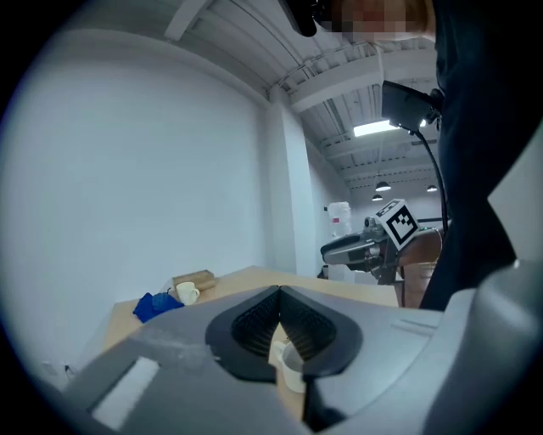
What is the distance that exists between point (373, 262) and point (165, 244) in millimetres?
882

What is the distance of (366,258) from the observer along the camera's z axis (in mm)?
192

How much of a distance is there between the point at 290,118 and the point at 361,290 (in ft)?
5.880

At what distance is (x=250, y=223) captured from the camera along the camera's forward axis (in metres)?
1.084

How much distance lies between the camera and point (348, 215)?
1.365 m

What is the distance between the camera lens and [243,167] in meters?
1.040

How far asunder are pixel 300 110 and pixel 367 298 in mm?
2099

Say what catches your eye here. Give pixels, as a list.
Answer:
- mug [289,370]

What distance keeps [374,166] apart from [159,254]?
4622 mm

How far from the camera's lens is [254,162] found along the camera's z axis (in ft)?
3.767

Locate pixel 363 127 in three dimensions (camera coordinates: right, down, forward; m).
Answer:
(1.286, -1.302, 1.384)

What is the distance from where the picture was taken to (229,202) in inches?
36.71

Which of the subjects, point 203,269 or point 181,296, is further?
point 203,269

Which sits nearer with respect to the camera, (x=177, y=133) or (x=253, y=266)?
(x=177, y=133)

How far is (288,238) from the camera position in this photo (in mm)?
1199

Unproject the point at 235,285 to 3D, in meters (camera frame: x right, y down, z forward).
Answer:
(-0.225, 0.396, 0.688)

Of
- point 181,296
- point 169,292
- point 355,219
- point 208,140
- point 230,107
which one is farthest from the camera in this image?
point 355,219

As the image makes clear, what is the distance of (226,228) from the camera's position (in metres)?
0.906
